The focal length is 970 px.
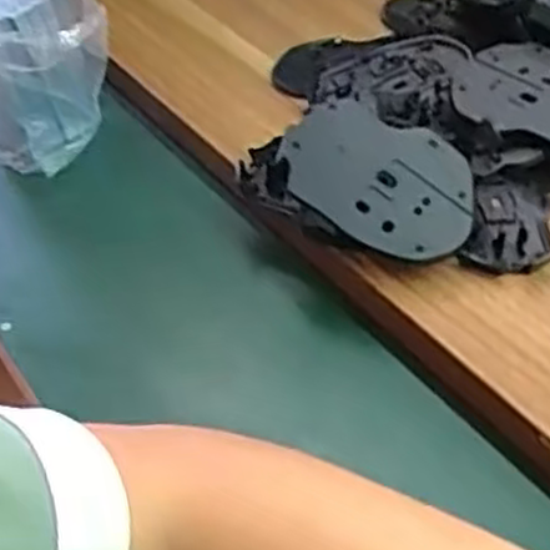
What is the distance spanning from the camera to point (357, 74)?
639 mm

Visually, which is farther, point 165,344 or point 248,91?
point 248,91

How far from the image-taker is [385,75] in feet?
2.112

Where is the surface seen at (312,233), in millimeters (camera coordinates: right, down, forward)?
(21, -23, 534)

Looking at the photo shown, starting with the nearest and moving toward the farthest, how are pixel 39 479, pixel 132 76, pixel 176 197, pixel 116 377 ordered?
1. pixel 39 479
2. pixel 116 377
3. pixel 176 197
4. pixel 132 76

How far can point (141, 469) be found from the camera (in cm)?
34.1

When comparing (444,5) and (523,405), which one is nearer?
(523,405)

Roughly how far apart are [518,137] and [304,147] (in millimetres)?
134

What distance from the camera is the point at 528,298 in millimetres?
506

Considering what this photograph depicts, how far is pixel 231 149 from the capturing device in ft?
1.937

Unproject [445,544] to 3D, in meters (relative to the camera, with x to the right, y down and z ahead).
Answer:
(0.056, 0.088, 0.315)

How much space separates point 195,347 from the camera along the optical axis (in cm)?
52.9

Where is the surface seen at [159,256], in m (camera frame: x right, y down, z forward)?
(-0.068, -0.011, 0.562)

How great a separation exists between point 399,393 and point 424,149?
13.0 cm

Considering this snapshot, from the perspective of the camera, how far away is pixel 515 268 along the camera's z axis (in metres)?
0.522

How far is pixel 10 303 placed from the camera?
564 mm

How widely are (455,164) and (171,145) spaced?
203 mm

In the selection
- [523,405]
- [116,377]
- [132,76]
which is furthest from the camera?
[132,76]

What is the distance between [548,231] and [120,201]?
257 millimetres

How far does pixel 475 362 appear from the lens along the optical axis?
473mm

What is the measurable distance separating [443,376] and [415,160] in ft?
0.381

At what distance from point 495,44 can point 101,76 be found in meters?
0.260
